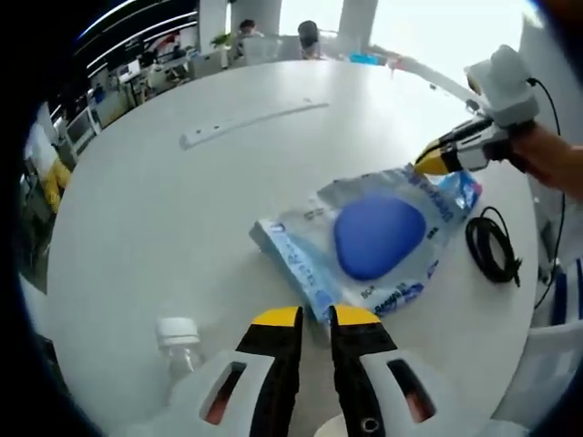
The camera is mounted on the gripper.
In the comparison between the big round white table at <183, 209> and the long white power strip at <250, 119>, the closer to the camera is the big round white table.
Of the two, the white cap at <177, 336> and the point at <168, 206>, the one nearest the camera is the white cap at <177, 336>.
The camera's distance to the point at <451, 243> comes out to 18.6 centimetres.
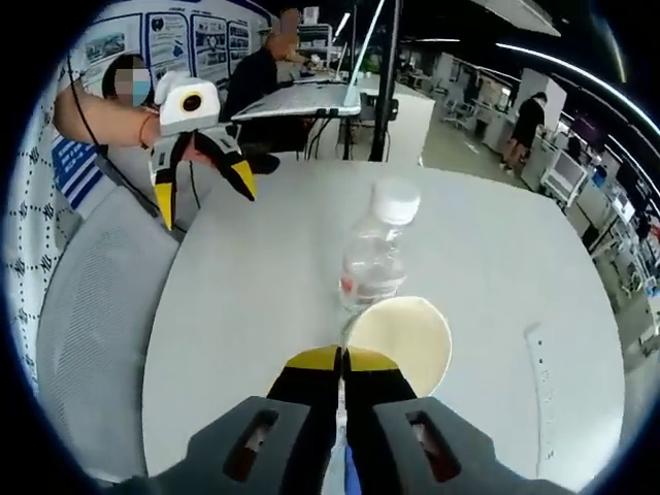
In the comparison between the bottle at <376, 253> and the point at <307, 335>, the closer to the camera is the bottle at <376, 253>.
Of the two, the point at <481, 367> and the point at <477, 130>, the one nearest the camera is the point at <481, 367>.
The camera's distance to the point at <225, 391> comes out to 18.4 centimetres.
